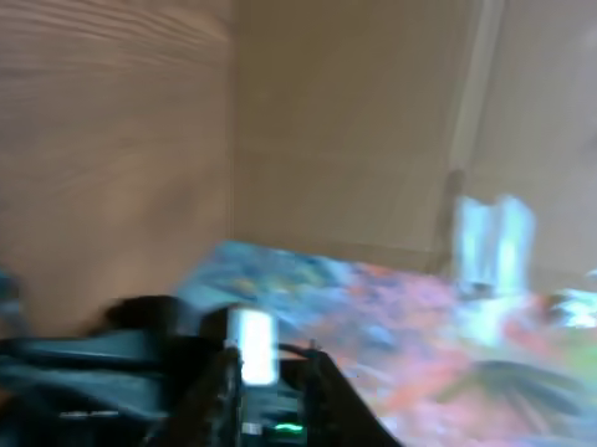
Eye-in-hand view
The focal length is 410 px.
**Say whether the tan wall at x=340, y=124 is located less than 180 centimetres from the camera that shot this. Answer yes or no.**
yes

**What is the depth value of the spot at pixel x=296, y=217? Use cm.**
approximately 84.5 centimetres

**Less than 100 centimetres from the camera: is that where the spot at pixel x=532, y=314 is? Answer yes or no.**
yes

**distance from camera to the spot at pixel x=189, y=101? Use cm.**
approximately 62.4 centimetres

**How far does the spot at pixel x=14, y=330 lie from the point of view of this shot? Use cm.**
approximately 36.7 centimetres

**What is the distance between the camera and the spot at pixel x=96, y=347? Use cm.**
approximately 19.9 centimetres

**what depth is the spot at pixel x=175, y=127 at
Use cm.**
approximately 59.5 centimetres

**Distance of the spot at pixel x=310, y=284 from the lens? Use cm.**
approximately 91.1 centimetres

